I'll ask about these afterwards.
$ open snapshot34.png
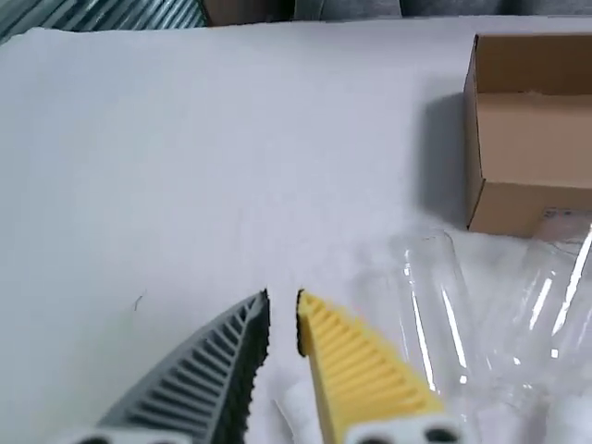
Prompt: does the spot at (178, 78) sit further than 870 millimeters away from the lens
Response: no

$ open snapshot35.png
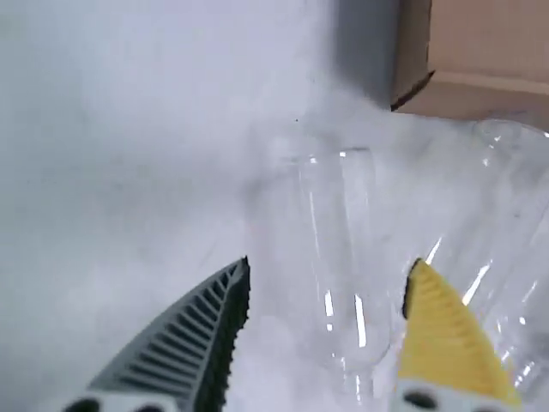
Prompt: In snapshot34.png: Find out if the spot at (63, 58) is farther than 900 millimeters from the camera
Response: no

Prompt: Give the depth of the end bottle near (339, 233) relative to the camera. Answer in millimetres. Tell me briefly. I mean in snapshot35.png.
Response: It's about 193 millimeters away.

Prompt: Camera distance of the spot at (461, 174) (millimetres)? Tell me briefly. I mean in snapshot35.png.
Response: Maybe 190 millimeters.

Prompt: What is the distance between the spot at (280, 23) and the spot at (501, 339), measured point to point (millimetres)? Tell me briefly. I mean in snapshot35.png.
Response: 191 millimeters

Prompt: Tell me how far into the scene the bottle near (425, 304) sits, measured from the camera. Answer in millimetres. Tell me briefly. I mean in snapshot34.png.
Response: Depth: 238 millimeters.

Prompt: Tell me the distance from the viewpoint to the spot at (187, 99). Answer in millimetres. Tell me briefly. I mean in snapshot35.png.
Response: It's 195 millimeters away.

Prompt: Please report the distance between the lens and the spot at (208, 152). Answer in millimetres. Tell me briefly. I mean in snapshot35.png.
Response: I'd estimate 194 millimeters.

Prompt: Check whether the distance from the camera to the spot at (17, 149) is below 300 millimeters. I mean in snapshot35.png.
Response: yes

